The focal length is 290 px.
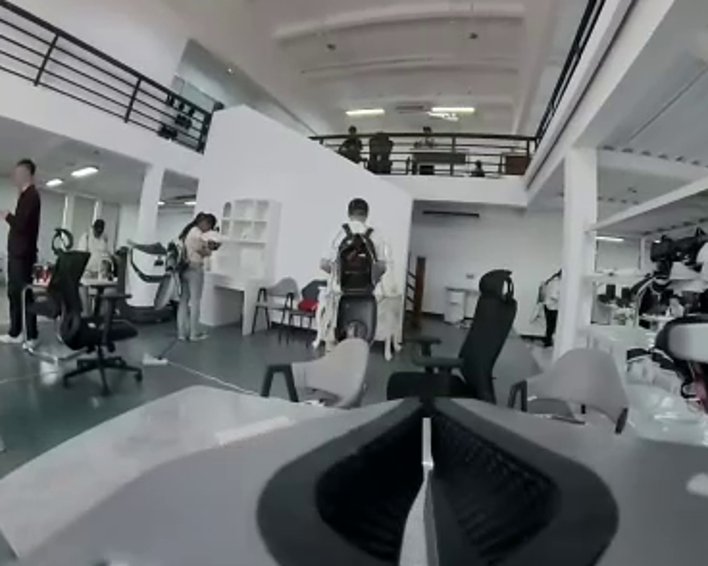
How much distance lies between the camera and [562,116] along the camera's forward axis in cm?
201.1

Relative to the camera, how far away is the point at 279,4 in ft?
15.34

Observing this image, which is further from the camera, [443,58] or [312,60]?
[312,60]

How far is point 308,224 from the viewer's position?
4240 mm

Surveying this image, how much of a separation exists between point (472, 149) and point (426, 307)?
3234 millimetres

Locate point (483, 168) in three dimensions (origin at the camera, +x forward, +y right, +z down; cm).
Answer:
(486.4, 241.3, -219.9)

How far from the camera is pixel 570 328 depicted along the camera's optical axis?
2.17m

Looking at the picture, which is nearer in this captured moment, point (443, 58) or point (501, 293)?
point (501, 293)

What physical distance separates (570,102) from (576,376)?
2.31m

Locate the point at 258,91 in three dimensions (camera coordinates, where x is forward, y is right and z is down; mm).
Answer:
(6370, -2550, -4600)

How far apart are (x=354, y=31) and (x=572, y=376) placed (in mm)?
7246

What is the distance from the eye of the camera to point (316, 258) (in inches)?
165.78

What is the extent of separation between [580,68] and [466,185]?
324.0cm

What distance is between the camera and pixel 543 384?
1.20 meters

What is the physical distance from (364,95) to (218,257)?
20.647 feet

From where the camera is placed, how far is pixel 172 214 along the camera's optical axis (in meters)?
5.63

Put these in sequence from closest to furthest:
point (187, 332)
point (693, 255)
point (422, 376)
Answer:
1. point (693, 255)
2. point (422, 376)
3. point (187, 332)

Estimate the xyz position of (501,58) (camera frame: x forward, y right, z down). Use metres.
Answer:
(4.824, 3.068, -5.083)

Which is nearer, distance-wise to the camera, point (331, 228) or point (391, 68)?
point (331, 228)

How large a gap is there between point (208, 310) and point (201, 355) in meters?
1.25

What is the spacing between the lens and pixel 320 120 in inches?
319.28

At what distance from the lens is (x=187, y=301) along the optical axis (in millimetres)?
3657

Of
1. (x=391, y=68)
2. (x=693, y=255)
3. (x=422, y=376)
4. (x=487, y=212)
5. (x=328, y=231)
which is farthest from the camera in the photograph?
(x=391, y=68)
